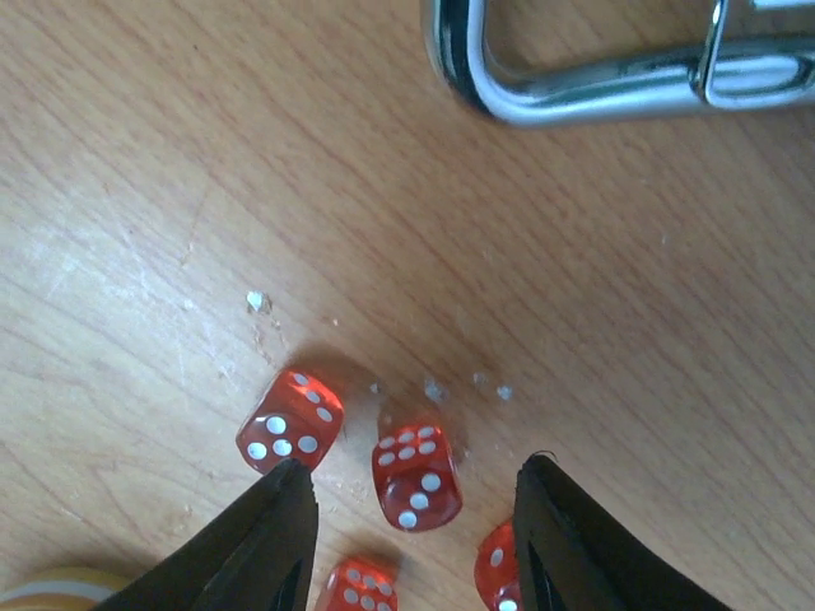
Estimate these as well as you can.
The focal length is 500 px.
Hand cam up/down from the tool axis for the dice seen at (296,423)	up
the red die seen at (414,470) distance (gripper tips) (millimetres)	2
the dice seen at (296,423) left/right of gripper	left
